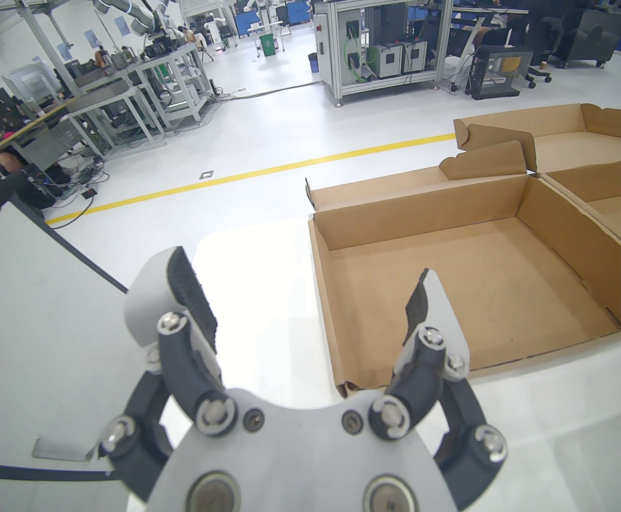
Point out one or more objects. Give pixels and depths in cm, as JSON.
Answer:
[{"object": "green bin", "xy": [267, 44], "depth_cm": 457.7}]

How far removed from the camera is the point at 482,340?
23.5cm

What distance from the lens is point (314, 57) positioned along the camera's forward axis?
3.22m

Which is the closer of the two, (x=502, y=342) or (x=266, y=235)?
(x=502, y=342)

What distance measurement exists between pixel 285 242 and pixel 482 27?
3328 millimetres

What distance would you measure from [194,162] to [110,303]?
2.03 metres

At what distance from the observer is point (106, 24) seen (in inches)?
144.14

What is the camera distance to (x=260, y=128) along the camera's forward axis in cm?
239.4

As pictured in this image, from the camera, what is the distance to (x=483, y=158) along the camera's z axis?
1.228 ft

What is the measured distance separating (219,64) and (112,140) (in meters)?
3.20

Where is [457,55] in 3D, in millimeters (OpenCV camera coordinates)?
(1642, -2094, 2199)

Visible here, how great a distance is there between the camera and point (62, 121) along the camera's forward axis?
93.49 inches

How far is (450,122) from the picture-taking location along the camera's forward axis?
1874mm

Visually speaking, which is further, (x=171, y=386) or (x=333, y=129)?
(x=333, y=129)

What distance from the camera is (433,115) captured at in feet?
6.55

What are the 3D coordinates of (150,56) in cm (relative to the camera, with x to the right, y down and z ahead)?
(-162.0, -220.4, 235.6)

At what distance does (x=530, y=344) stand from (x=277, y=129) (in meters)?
2.56

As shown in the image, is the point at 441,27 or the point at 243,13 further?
the point at 243,13
